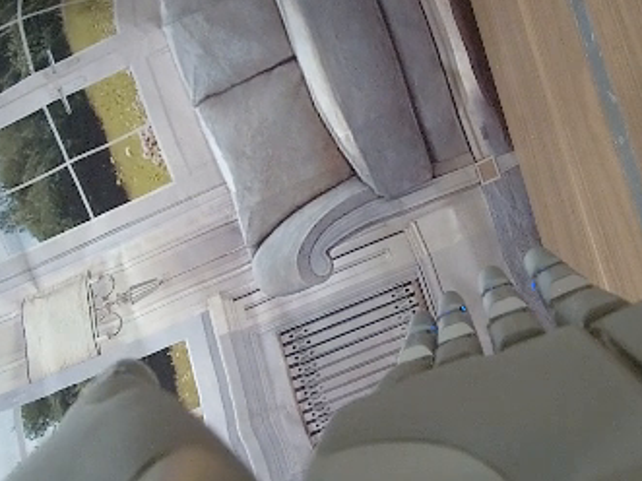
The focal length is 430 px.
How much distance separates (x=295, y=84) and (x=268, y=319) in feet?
0.915

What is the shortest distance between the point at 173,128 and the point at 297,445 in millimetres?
408

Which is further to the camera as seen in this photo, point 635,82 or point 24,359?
point 24,359

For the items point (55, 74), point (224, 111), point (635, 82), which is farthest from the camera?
point (55, 74)

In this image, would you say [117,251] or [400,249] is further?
[117,251]

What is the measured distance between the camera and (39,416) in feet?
2.083

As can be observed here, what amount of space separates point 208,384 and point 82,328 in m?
0.200

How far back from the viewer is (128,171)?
0.633 meters

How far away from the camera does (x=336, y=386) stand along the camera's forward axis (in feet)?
1.735

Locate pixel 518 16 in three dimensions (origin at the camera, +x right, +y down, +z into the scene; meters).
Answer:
(0.173, -0.180, 0.356)

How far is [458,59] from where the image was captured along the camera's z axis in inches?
20.56

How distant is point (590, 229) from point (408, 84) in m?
0.300

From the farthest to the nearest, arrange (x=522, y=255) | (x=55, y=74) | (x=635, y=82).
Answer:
(x=55, y=74) > (x=522, y=255) > (x=635, y=82)

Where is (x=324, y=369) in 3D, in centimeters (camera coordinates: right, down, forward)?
(0.8, 14.6, 53.5)

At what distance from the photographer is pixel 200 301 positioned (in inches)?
23.44

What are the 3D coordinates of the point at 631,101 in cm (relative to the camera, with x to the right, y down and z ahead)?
(17.3, -7.1, 21.8)

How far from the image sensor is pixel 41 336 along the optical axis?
0.660m

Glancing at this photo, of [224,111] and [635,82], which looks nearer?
[635,82]

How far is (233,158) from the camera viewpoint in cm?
59.9

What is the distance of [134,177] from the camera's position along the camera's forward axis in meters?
0.631

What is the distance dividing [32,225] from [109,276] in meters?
0.131

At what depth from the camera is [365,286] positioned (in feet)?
1.755

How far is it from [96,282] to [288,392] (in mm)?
310
